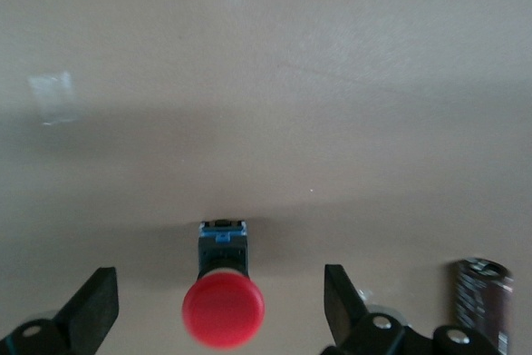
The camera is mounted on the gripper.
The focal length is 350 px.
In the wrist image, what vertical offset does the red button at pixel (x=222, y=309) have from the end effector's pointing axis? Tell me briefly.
Estimate: 1.5 centimetres down.
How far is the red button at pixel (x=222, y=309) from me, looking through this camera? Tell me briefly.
About 16.1 centimetres.
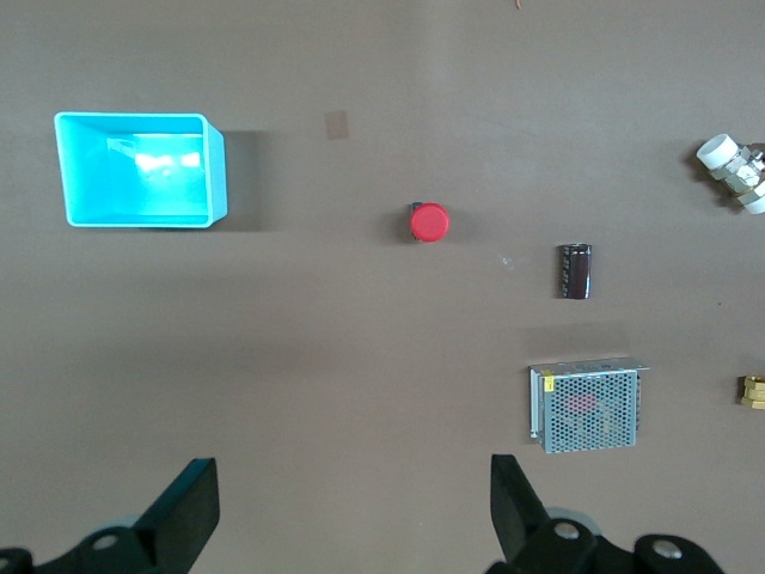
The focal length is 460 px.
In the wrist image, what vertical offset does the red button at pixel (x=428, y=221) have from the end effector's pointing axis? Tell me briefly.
Estimate: 10.5 centimetres up.
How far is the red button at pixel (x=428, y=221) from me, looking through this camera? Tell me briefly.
About 45.4 centimetres.
